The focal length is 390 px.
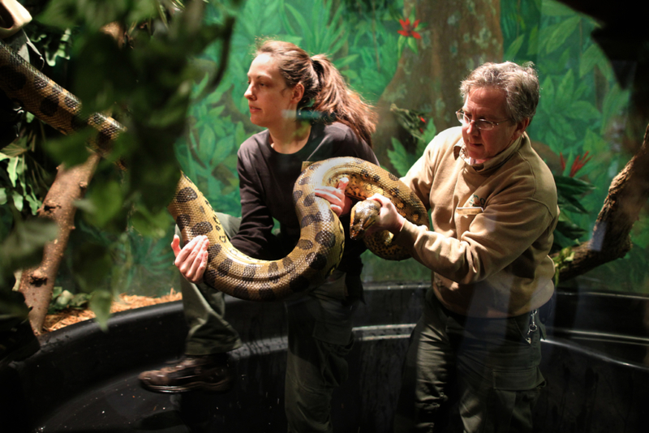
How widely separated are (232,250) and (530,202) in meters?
1.02

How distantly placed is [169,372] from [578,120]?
1.71 meters

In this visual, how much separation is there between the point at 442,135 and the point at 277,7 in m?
0.71

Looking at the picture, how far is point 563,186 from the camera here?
1267 mm

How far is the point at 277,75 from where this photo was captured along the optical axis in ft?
4.00

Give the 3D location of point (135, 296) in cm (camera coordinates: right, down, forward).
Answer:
(-120, 51, 249)

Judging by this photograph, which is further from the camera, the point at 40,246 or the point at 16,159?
the point at 16,159

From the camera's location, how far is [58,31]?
5.69 feet

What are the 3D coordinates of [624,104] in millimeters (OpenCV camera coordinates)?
(521, -195, 683)

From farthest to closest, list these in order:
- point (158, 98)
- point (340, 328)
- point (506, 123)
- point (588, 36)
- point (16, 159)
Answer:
point (16, 159), point (340, 328), point (506, 123), point (588, 36), point (158, 98)

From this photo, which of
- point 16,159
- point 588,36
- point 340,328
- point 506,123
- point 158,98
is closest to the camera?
point 158,98

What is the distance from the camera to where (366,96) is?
162cm

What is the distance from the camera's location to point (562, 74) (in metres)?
1.00

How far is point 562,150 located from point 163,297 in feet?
7.56

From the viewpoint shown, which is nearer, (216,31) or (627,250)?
(216,31)

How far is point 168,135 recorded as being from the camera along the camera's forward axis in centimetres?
33

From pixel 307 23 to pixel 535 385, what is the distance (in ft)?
4.80

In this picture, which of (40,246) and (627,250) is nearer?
(40,246)

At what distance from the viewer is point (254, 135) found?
151 centimetres

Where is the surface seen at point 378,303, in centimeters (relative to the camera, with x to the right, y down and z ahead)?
(31, 50, 226)

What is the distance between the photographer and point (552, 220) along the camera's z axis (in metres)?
1.21

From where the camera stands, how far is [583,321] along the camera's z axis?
154cm

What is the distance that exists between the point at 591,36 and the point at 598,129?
37 cm
